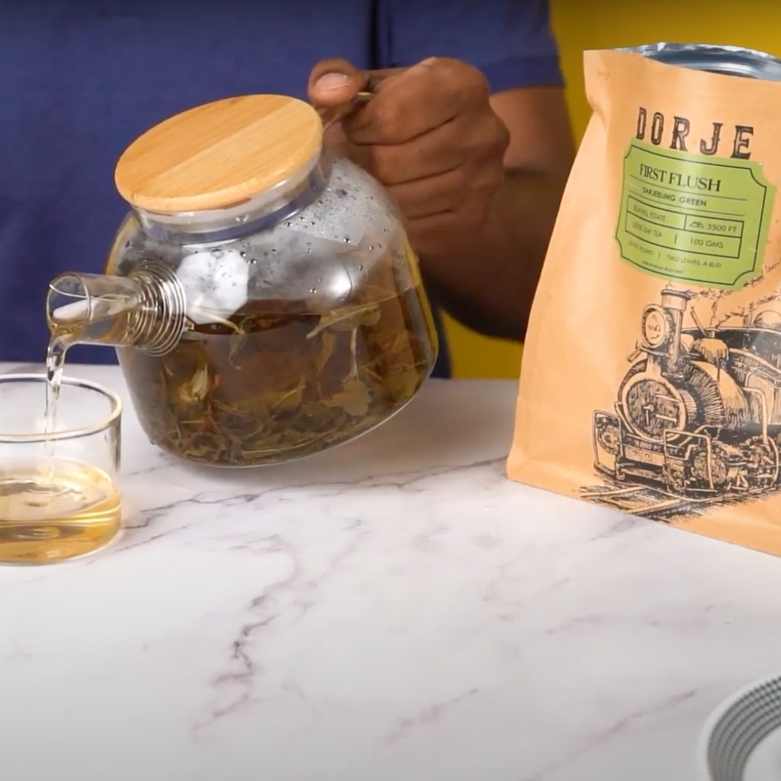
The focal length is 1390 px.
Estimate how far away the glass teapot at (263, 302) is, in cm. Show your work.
Endpoints: (45, 299), (427, 299)
Actual size ≈ 19.6 cm
Apparent size = 427 - 45 = 382 px
Depth = focal length · actual size / apparent size = 1390 · 19.6 / 382 = 71.3 cm
